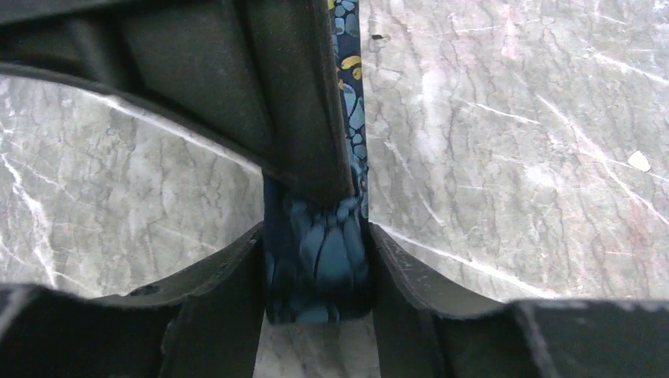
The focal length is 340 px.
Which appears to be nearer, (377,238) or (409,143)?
(377,238)

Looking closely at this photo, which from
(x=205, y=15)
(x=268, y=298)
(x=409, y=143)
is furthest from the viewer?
(x=409, y=143)

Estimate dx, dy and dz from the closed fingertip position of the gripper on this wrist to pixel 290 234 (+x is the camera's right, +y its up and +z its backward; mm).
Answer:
(-8, 3, 35)

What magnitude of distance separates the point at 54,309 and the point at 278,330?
118 mm

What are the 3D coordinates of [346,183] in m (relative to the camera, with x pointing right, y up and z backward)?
(0.004, 0.002, -0.115)

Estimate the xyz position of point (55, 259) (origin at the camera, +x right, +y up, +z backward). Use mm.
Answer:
(-125, -31, -152)

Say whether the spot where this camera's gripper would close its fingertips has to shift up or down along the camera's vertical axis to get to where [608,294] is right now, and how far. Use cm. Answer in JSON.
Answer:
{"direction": "down", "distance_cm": 2.8}

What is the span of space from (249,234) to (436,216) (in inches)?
3.31

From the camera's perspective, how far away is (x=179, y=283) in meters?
0.081

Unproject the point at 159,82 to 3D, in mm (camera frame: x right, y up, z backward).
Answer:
(-47, 30, -92)

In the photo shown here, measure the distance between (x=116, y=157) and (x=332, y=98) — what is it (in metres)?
0.123

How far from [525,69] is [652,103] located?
6.3 cm

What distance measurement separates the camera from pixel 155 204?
6.20 inches

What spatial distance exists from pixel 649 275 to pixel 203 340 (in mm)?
186

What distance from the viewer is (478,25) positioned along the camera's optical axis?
178 millimetres

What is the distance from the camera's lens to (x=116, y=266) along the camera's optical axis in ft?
0.496

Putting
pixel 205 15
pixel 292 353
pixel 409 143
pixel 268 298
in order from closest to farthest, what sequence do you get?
pixel 205 15 < pixel 268 298 < pixel 292 353 < pixel 409 143

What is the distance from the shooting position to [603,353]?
0.100 ft

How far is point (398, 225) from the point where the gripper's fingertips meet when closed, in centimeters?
3.6

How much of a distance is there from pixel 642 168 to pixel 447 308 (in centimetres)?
16.3

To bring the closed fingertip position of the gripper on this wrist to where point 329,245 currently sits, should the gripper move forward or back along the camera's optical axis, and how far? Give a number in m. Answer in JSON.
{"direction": "back", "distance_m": 0.037}

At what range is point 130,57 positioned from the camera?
8.8cm

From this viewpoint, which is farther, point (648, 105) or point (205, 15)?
point (648, 105)

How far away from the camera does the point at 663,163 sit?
0.161m

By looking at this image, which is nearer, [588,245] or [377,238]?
[377,238]

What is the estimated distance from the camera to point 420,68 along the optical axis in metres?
0.172

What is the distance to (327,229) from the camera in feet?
0.372
